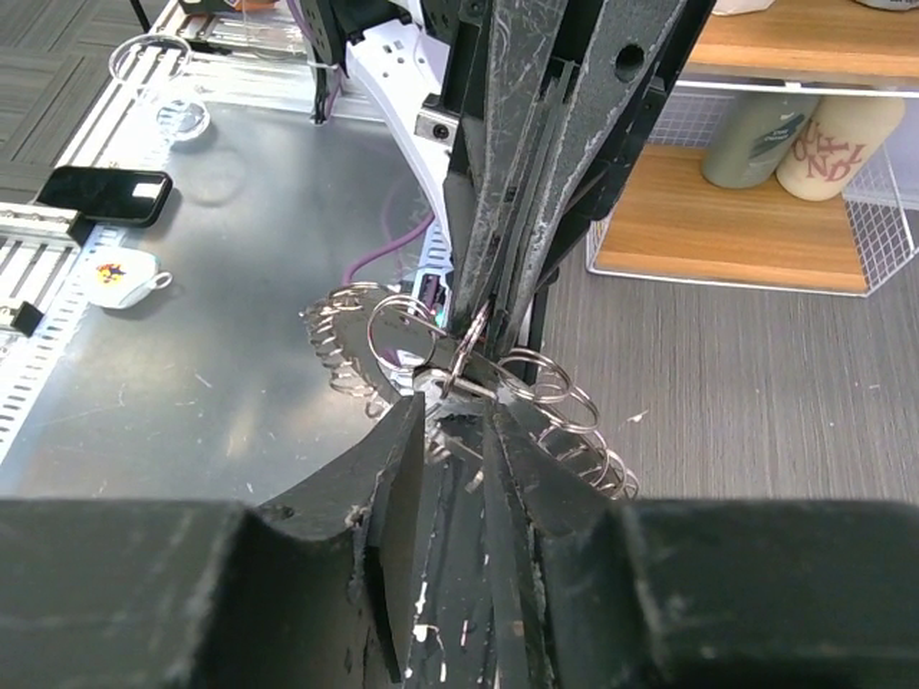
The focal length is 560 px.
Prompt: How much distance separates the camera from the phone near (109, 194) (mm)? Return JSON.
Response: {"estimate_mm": 628}

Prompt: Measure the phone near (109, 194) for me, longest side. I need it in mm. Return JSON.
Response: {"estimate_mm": 145}

